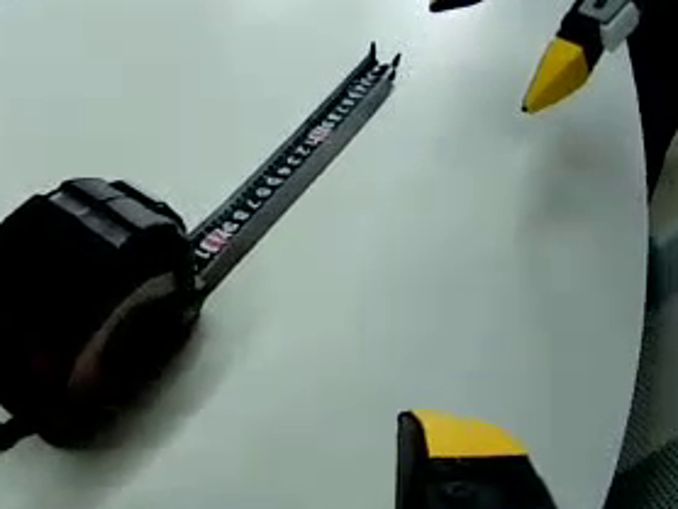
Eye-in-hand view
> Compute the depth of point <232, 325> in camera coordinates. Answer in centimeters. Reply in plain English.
The camera is separated from point <232, 325> by 21.5 centimeters.
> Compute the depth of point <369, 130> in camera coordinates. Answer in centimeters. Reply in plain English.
The camera is separated from point <369, 130> by 32.1 centimeters.
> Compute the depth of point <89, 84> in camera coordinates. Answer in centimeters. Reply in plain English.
The camera is separated from point <89, 84> by 28.9 centimeters.
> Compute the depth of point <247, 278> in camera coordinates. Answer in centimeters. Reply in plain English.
The camera is separated from point <247, 278> by 23.1 centimeters.
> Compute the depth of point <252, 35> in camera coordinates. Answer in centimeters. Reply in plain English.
The camera is separated from point <252, 35> by 36.7 centimeters.
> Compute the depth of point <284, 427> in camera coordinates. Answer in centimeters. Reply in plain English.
The camera is separated from point <284, 427> by 19.3 centimeters.
